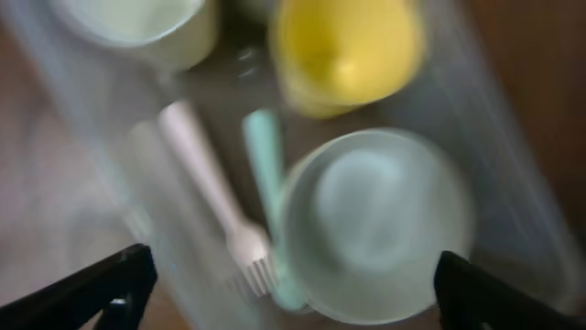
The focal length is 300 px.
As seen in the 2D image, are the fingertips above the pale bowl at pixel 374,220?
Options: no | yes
no
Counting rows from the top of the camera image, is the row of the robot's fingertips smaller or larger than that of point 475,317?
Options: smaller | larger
smaller
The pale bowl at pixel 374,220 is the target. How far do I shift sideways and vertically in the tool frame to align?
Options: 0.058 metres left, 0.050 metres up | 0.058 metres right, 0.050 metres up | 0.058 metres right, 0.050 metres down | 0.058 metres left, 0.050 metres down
0.058 metres right, 0.050 metres down
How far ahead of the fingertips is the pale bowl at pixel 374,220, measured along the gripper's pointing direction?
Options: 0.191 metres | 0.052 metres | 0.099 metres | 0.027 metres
0.099 metres
